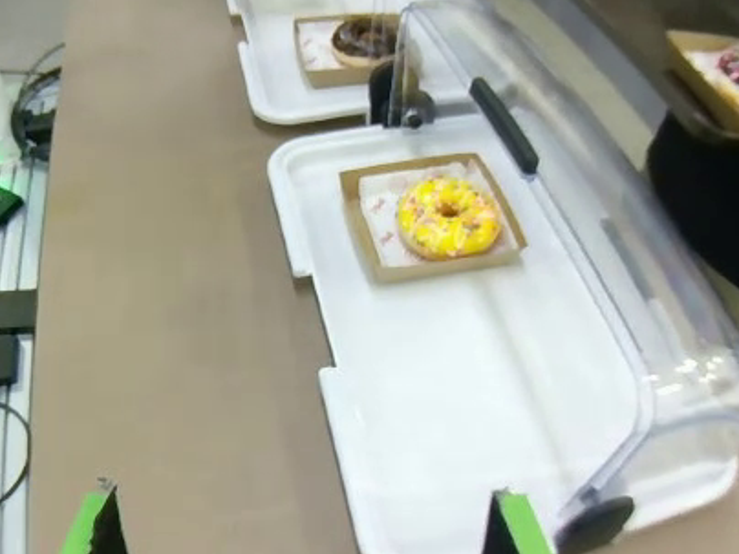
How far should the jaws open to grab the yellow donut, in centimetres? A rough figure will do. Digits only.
9
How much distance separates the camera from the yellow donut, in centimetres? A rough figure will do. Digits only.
57
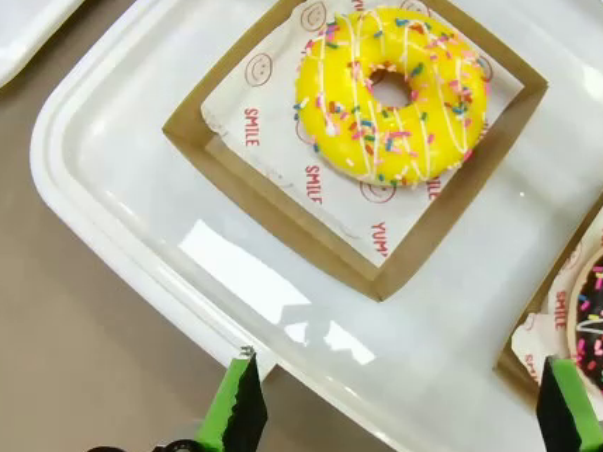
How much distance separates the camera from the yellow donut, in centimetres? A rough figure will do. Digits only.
23
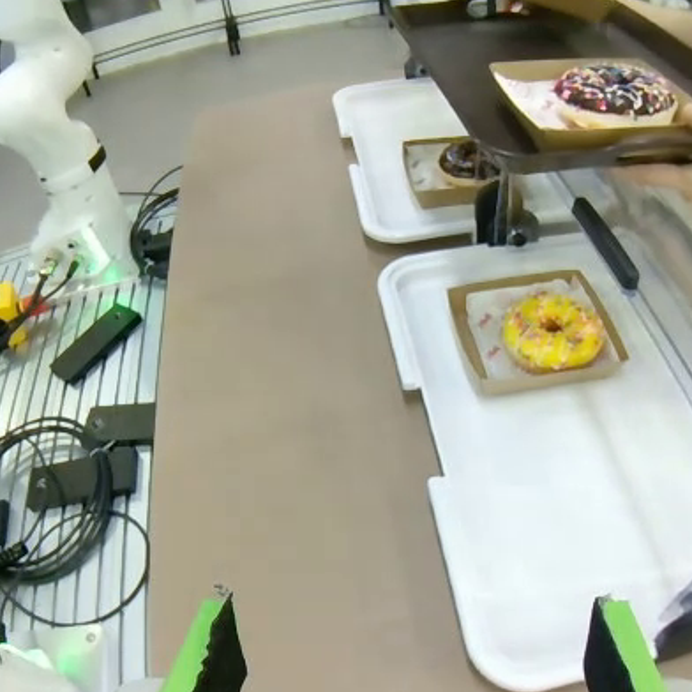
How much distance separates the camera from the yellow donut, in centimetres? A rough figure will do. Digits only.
58
